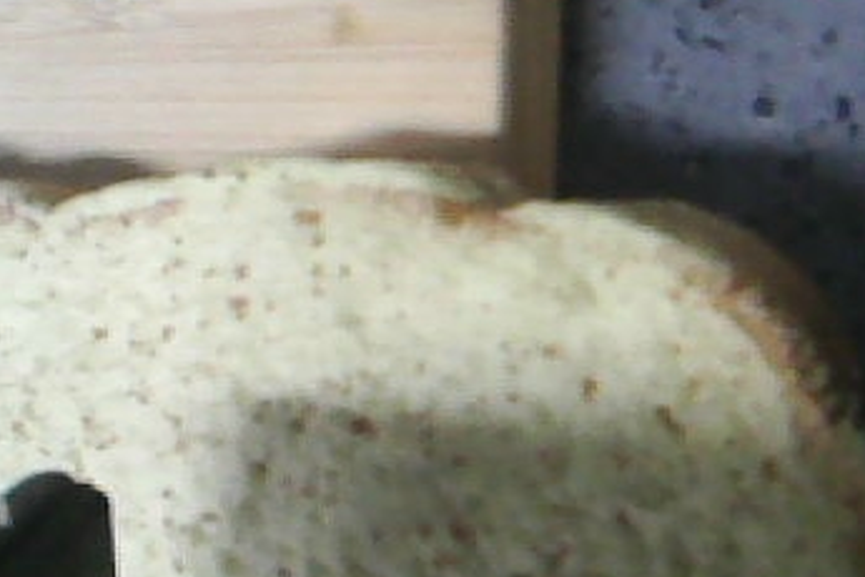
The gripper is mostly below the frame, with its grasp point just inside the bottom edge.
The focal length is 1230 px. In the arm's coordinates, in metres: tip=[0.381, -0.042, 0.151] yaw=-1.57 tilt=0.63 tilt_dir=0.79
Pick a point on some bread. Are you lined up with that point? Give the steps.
Bread: pixel (510, 525)
Going straight down, the gripper lands at: (525, 551)
Gap right in the picture ≈ -0.001 m
Gap up in the picture ≈ 0.002 m
Picture right, in the arm's axes = (cos(yaw), sin(yaw)) = (cos(-1.57), sin(-1.57)) = (0.001, -1.000)
Picture up, in the arm's axes = (-sin(yaw), cos(yaw)) = (1.000, 0.001)
Move = gap right × picture right + gap up × picture up = -0.001 × (0.001, -1.000) + 0.002 × (1.000, 0.001) = (0.002, 0.001) m
Goal = tip + move = (0.381, -0.042) + (0.002, 0.001) = (0.383, -0.041) m
Length of the move = √(0.002² + 0.001²) = 0.002 m
Lined up (within 0.02 m)? 0.002 < 0.02, so yes
